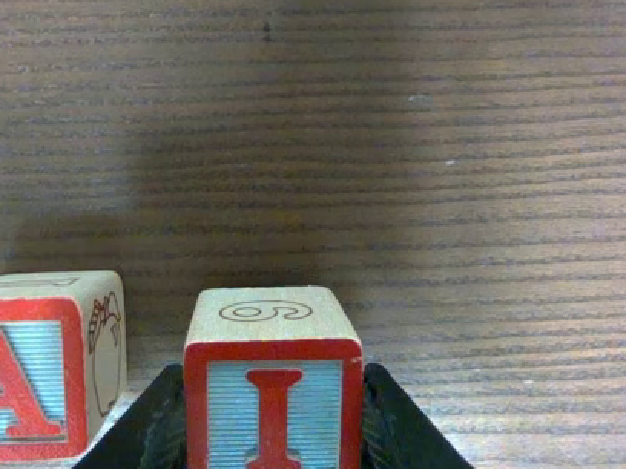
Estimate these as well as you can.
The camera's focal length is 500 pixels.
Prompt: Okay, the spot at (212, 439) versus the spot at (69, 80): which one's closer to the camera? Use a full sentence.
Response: Between the spot at (212, 439) and the spot at (69, 80), the one closer to the camera is the spot at (212, 439).

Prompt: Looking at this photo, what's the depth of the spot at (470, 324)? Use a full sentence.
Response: The spot at (470, 324) is at a depth of 5.0 inches.

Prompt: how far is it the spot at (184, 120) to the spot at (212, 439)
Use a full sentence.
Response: The distance of the spot at (184, 120) from the spot at (212, 439) is about 2.7 inches.

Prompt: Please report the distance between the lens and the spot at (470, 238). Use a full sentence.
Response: The z-distance from the camera to the spot at (470, 238) is 4.9 inches.

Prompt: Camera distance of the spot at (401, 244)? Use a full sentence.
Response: The spot at (401, 244) sits 4.9 inches from the camera.

